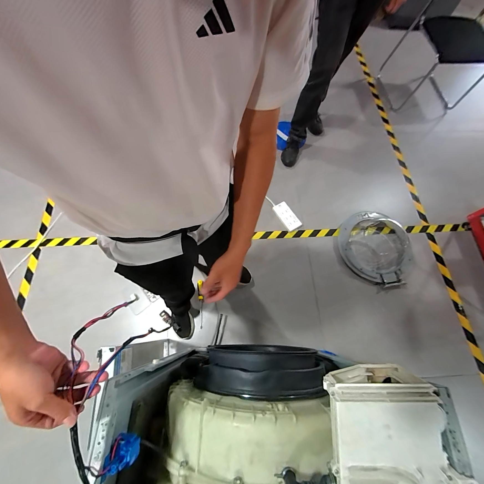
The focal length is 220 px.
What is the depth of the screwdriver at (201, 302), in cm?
117.3
